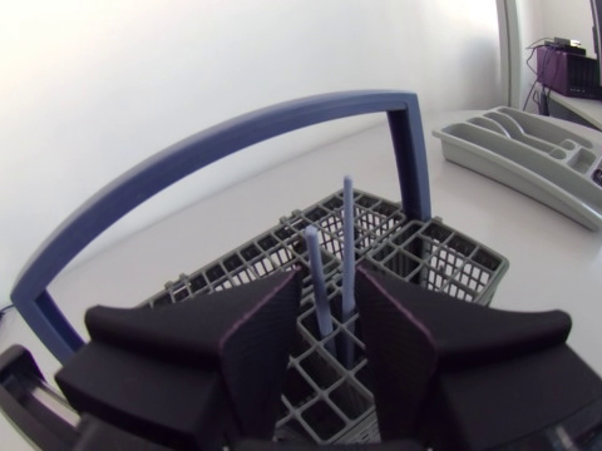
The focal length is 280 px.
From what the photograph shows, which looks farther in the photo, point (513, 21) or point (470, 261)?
point (513, 21)

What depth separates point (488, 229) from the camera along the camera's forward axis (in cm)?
30.9

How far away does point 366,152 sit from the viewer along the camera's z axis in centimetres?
57.4

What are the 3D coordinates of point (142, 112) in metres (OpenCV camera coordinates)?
(-0.310, -0.208, 0.453)

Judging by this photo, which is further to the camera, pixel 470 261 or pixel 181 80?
pixel 181 80

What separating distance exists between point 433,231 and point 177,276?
350mm

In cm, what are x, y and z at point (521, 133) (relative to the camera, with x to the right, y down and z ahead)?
(46.7, -19.1, 44.9)

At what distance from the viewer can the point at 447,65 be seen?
758 mm

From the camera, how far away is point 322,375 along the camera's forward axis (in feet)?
0.388

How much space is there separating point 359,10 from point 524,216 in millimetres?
606

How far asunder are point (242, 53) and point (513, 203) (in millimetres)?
563

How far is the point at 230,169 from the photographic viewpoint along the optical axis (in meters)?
0.591

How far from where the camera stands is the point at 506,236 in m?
0.290

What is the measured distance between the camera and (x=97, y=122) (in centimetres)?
41.4

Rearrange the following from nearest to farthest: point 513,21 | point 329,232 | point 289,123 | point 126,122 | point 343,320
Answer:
point 289,123
point 343,320
point 329,232
point 126,122
point 513,21

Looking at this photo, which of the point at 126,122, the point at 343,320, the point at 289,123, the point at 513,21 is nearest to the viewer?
the point at 289,123

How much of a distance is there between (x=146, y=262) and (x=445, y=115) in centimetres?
80.1

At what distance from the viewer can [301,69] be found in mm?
565

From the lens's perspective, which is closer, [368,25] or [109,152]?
[109,152]

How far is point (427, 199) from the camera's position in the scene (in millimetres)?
168

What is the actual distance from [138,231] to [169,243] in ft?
0.439

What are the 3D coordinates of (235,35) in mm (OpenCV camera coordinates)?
(-142, -375, 468)

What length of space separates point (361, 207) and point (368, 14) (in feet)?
2.104
